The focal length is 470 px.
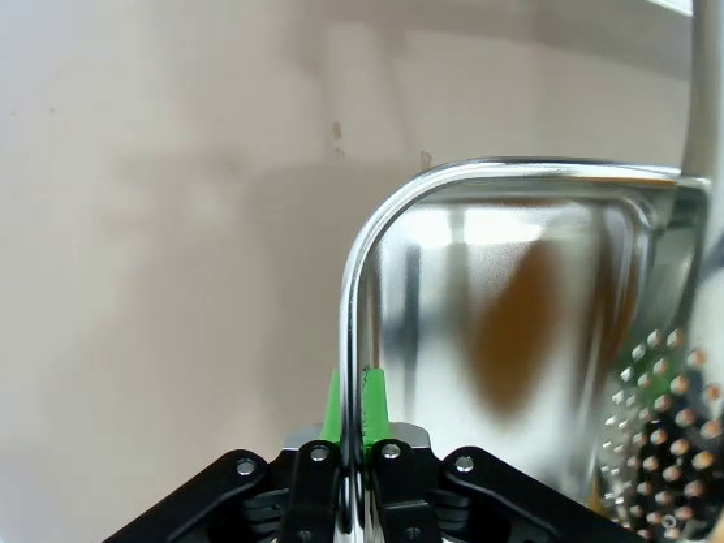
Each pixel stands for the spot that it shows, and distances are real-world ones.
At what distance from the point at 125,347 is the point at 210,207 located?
106 millimetres

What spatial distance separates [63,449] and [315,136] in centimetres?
28.2

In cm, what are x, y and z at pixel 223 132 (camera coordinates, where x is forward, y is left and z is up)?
(27.1, 8.5, 8.4)

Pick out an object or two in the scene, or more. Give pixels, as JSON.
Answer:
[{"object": "tin wall", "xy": [528, 307]}]

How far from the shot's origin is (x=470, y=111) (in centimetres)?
29.0

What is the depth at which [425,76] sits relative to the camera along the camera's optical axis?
0.283 meters

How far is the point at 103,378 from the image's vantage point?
27.7cm

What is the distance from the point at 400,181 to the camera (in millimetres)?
289

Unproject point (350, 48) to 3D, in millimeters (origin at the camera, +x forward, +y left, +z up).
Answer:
(275, 8, 139)

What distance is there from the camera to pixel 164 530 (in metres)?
0.083

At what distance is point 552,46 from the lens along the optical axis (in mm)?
292

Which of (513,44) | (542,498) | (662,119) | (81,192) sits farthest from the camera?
(662,119)

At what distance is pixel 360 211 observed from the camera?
28.7cm

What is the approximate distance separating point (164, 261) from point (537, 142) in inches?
10.04

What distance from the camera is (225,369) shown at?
0.949ft

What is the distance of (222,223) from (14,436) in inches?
9.11

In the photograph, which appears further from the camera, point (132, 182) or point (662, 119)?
point (662, 119)
